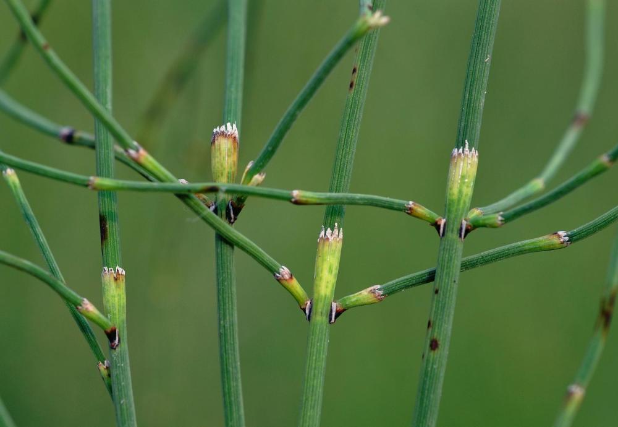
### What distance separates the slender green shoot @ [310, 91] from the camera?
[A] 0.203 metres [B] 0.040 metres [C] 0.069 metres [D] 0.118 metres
[D]

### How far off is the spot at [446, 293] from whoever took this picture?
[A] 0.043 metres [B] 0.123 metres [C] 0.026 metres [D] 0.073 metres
[B]

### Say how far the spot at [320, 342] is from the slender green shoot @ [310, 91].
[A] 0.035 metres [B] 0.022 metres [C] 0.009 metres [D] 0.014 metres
[A]

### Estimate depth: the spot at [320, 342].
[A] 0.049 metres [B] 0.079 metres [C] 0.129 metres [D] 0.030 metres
[C]

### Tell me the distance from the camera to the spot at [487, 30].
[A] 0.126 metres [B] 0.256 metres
[A]

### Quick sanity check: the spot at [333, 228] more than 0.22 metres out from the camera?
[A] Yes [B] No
[B]

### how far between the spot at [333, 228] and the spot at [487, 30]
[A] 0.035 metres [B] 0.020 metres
[A]

